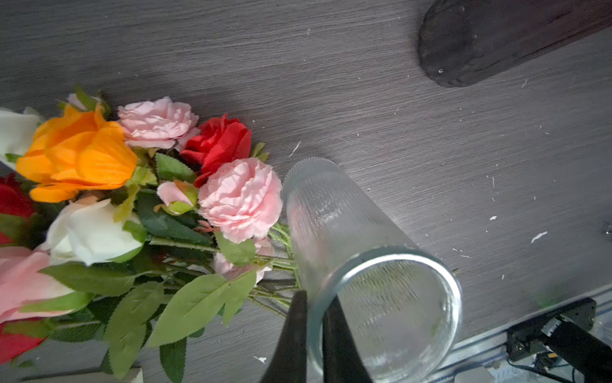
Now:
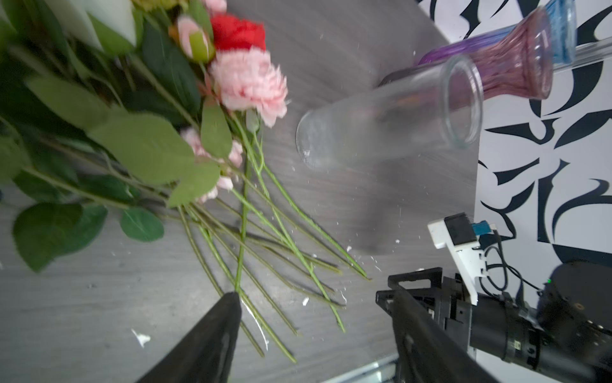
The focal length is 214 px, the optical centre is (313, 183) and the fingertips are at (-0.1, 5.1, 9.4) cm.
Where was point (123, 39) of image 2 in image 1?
[132, 250]
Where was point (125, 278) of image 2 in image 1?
[235, 332]
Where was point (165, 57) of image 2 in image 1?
[165, 225]
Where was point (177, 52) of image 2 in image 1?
[170, 216]
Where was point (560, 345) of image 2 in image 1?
out of view
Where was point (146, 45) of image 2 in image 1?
[150, 228]
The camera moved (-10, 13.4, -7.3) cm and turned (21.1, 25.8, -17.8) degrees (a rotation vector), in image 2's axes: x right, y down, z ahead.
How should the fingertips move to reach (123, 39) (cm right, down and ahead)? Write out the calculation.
In image 1: (132, 250)
Lens distortion: small
With the camera's turn undone = (132, 250) rotated by (-21.1, -25.8, 17.8) degrees = (-360, 311)
Disparity in x = -360 - 123 = -483 px
Pixels from centre = -360 - 313 = -673 px
Depth = (focal length × move right - pixels from centre × move ahead) / disparity = (214 × (-10) - (-673) × (-7.3)) / (-483) = (-2140 - 4912.9) / (-483) = -7052.9 / (-483) = 14.6 cm
Right of the camera ≈ -13.0 cm
Down from the camera ≈ -9.2 cm
From the fingertips = (right, down, depth) - fingertips = (-13.0, -9.2, 14.6) - (-0.1, 5.1, 9.4) = (-12.9, -14.3, 5.2) cm
Would the fingertips close on that exact spot? no
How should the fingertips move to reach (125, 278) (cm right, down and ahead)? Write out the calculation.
In image 1: (235, 332)
Lens distortion: small
With the camera's turn undone = (235, 332) rotated by (-21.1, -25.8, 17.8) degrees = (-162, 570)
Disparity in y = 570 - 278 = 292 px
Pixels from centre = 570 - 183 = 387 px
Depth = (focal length × move down - pixels from centre × move ahead) / disparity = (214 × 13.4 - 387 × (-7.3)) / 292 = (2867.6 - (-2825.1)) / 292 = 5692.7 / 292 = 19.5 cm
Right of the camera ≈ -17.2 cm
Down from the camera ≈ 8.1 cm
From the fingertips = (right, down, depth) - fingertips = (-17.2, 8.1, 19.5) - (-0.1, 5.1, 9.4) = (-17.1, 3.0, 10.1) cm
Would the fingertips close on that exact spot? no
